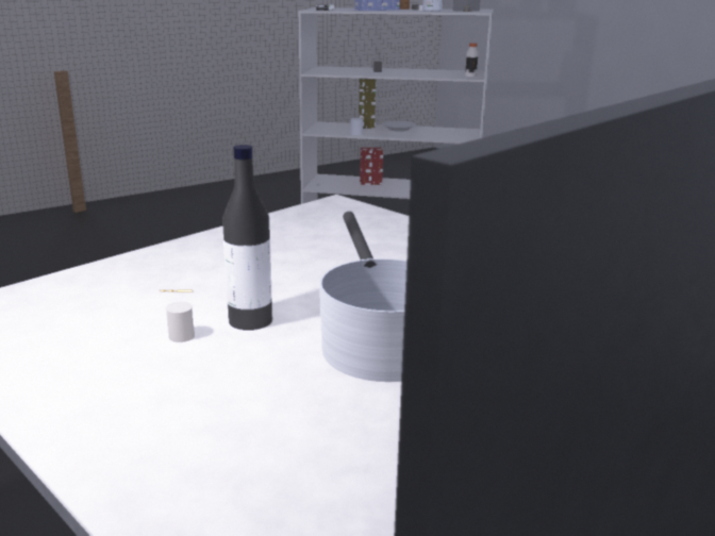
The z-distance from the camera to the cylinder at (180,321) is 114.0 centimeters.
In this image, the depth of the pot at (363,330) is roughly 103.1 centimeters.
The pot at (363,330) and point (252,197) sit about 28.3 centimeters from each other.
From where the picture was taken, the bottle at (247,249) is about 114.3 centimeters away.
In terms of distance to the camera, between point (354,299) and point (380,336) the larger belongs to point (354,299).
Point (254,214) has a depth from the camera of 113.2 centimeters.
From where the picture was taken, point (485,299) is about 33.0 centimeters away.
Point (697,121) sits 45.1 centimeters from the camera.
